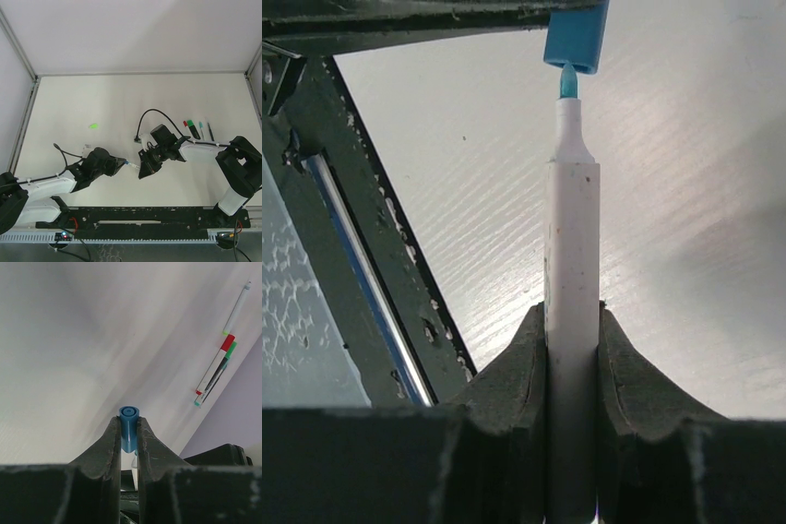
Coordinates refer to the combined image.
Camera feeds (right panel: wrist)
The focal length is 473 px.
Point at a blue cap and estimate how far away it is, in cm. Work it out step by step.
Pixel: (575, 38)
Opposite edges: (548, 29), (601, 38)
Apparent size = √((601 - 548)² + (38 - 29)²) = 54 px
Real size ≈ 1.1 cm
Distance from the camera = focal length · real size / apparent size = 473 · 1.1 / 54 = 9.6 cm
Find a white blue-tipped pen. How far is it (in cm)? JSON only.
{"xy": [572, 240], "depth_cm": 10.0}
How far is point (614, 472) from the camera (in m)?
0.066
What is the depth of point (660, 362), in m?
0.170
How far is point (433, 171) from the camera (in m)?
0.226
